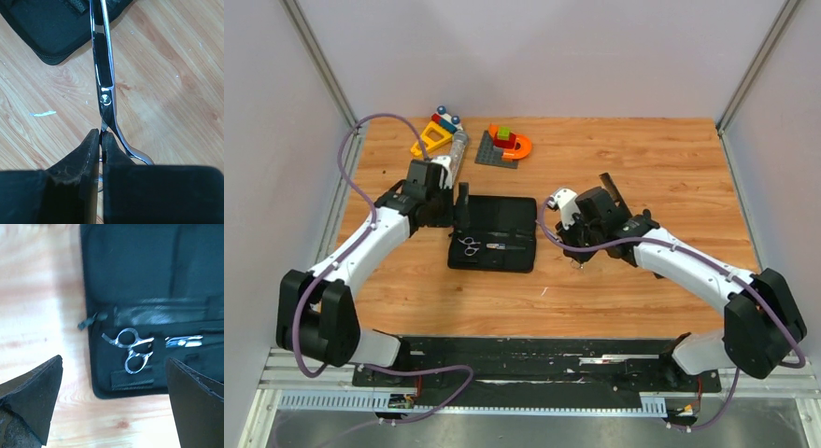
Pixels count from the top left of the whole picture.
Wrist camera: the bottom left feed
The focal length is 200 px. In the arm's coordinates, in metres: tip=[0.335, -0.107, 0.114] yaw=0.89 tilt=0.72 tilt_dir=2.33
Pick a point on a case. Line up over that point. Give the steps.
Case: pixel (175, 284)
Spot straight below the gripper: (105, 337)
Error right in the picture ≈ 0.083 m
Error up in the picture ≈ 0.064 m
Picture right, in the arm's axes = (cos(yaw), sin(yaw)) = (cos(0.89), sin(0.89)) = (0.629, 0.777)
Picture up, in the arm's axes = (-sin(yaw), cos(yaw)) = (-0.777, 0.629)
Move = error right × picture right + error up × picture up = 0.083 × (0.629, 0.777) + 0.064 × (-0.777, 0.629) = (0.002, 0.105) m
Goal = tip + move = (0.335, -0.107) + (0.002, 0.105) = (0.337, -0.002) m
Length of the move = √(0.002² + 0.105²) = 0.105 m
Lined up before moving (within 0.02 m)? 0.105 ≥ 0.02, so no
